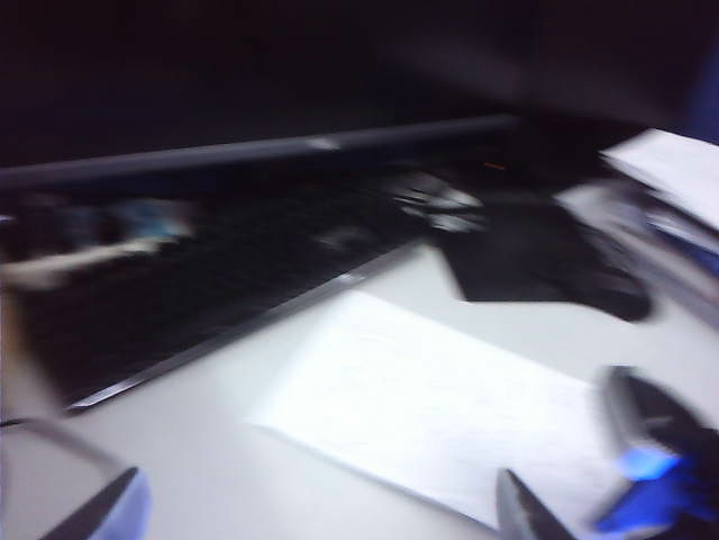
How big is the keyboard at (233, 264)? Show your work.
Real size ≈ 40.9 cm
Edge pixels: (37, 356), (381, 195)
Size in pixels = sqrt((381 - 37)^2 + (356 - 195)^2) = 380 px
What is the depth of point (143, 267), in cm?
48.8
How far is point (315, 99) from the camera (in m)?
0.520
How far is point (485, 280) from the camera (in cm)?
63.0
